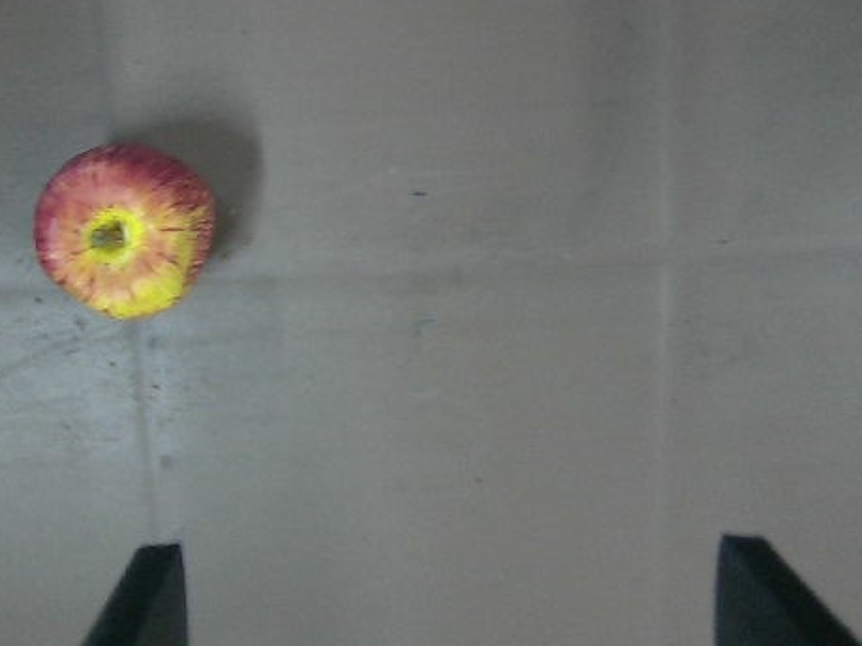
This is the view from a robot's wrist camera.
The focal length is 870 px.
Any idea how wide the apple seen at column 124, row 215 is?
I'd say 0.06 meters.
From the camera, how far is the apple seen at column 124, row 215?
Depth: 0.33 meters.
